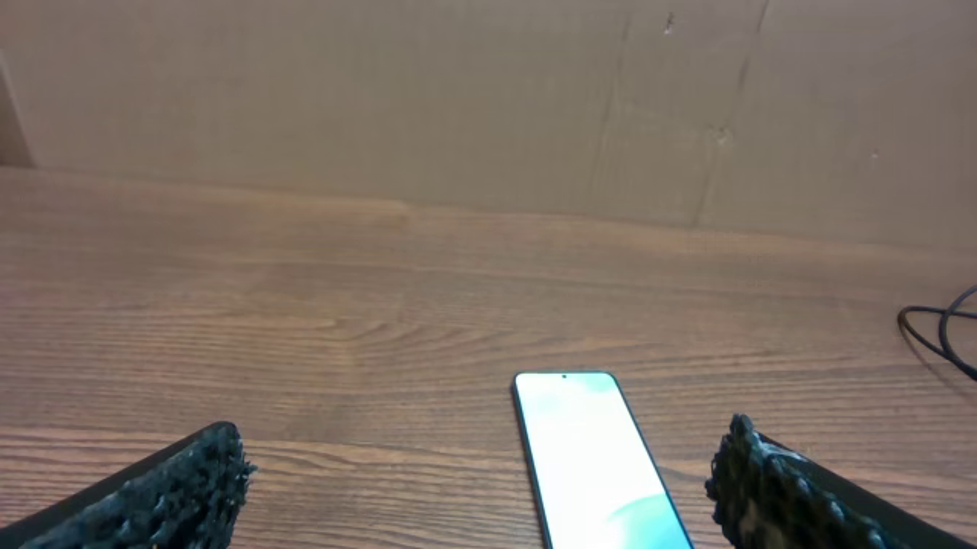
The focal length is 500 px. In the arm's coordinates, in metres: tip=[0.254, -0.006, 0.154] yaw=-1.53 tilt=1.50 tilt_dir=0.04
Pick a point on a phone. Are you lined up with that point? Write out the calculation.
Phone: pixel (605, 505)
Spot straight below the gripper: below the image
Offset right in the image ≈ 0.083 m
Offset up in the image ≈ 0.106 m
Image right, in the arm's axes = (cos(yaw), sin(yaw)) = (cos(-1.53), sin(-1.53)) = (0.041, -0.999)
Image up, in the arm's axes = (-sin(yaw), cos(yaw)) = (0.999, 0.041)
Move = offset right × image right + offset up × image up = 0.083 × (0.041, -0.999) + 0.106 × (0.999, 0.041) = (0.109, -0.079) m
Goal = tip + move = (0.254, -0.006) + (0.109, -0.079) = (0.363, -0.085) m
Length of the move = √(0.109² + (-0.079)²) = 0.135 m
Lined up (within 0.02 m)? 0.135 ≥ 0.02, so no
